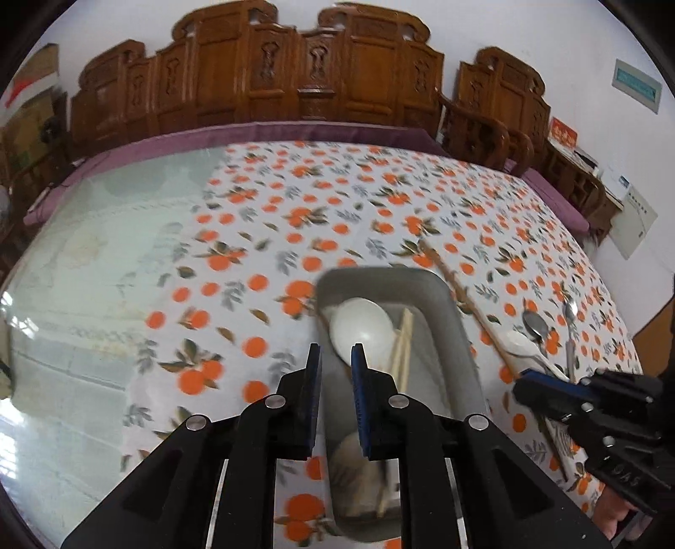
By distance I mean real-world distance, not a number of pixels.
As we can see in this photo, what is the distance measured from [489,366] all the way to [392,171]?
39.6 cm

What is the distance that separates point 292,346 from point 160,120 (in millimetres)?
1352

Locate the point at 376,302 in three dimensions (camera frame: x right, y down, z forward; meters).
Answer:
(0.039, 0.015, 0.256)

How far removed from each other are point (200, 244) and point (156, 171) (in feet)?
1.051

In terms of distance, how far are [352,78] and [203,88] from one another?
0.688 m

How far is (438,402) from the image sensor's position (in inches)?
8.08

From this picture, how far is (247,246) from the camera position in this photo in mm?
302

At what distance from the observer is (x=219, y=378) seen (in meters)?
0.200

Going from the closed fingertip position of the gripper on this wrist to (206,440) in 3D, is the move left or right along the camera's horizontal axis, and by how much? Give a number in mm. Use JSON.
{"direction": "left", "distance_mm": 38}

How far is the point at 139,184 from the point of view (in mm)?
394

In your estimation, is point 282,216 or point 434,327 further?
point 282,216

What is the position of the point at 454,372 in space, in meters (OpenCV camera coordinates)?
(0.103, 0.074, 0.203)

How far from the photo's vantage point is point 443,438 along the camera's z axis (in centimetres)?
6.5

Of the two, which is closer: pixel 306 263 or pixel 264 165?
pixel 306 263

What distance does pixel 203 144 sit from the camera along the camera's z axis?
782 mm

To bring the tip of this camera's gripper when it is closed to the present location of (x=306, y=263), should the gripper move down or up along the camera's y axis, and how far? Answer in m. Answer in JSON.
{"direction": "up", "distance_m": 0.062}

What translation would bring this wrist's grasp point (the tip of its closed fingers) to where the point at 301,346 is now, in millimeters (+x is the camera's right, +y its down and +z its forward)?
(-32, 19, 99)

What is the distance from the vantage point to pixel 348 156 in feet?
1.621

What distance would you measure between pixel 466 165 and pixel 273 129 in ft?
2.403

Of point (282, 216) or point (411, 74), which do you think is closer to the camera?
point (282, 216)

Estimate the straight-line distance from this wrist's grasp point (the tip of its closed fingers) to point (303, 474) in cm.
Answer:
11.5

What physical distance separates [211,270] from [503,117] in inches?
61.81

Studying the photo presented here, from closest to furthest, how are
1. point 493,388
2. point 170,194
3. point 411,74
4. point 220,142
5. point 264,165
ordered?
point 493,388
point 170,194
point 264,165
point 220,142
point 411,74

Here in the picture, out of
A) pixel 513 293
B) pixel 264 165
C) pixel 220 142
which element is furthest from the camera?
pixel 220 142

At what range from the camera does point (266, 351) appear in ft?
0.731

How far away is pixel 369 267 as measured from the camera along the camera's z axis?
22.5cm

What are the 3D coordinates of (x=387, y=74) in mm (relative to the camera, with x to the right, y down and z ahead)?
(232, -971, 876)
